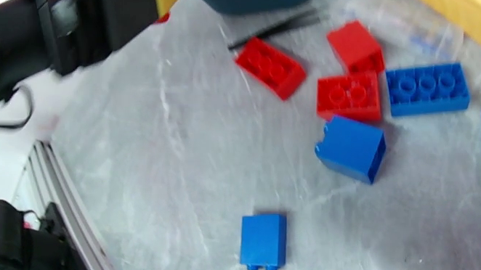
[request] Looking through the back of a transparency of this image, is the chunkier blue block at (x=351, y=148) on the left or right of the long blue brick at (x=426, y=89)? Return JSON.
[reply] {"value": "right"}
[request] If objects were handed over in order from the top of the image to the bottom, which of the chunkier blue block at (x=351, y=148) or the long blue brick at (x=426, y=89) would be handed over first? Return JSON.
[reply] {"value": "the long blue brick"}
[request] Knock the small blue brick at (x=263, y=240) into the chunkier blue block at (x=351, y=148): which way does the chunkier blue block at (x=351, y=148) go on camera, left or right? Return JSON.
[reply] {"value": "right"}
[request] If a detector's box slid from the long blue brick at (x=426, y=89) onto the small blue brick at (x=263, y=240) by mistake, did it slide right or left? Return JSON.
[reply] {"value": "left"}
